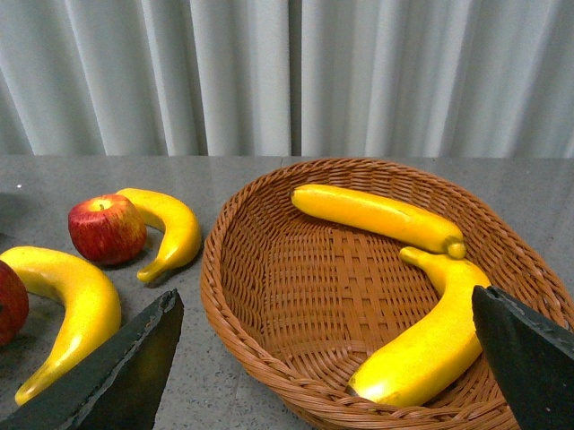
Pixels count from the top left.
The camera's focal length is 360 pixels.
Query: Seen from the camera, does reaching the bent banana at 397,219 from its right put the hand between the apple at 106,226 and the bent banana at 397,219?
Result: No
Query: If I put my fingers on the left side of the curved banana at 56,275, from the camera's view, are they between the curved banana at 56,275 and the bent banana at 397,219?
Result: No
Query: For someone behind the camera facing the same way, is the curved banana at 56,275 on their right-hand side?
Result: No
